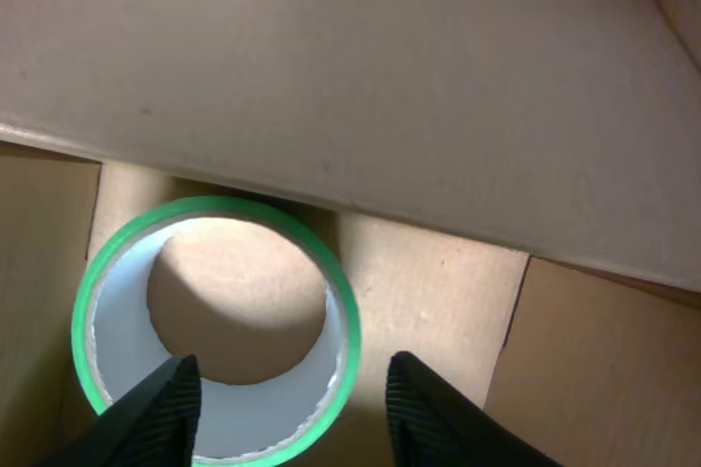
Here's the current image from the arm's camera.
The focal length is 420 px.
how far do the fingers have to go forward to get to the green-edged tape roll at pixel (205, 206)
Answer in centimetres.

Approximately 5 centimetres.

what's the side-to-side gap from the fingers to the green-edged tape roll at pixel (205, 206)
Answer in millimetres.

Left by 26 millimetres.

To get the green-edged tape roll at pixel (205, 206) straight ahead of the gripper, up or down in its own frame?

Up.

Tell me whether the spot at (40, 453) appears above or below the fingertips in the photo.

Below.

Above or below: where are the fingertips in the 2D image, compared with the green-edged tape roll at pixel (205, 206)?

Below.

